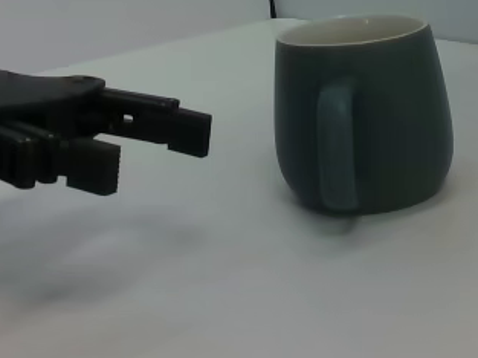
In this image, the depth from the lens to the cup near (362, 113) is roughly 18.0 in.
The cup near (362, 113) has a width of 3.7 in.
